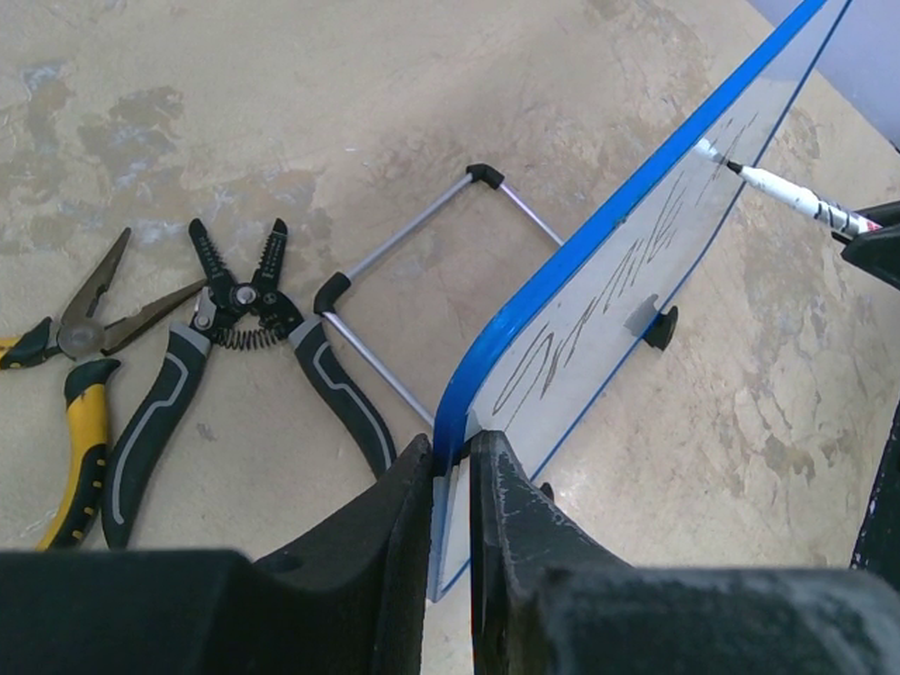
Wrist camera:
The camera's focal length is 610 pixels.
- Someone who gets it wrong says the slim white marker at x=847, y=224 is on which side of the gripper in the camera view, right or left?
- left
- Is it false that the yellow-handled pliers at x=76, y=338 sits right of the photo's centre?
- yes
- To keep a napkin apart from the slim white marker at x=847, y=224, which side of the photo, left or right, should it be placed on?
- left
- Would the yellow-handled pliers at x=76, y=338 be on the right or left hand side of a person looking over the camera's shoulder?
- left
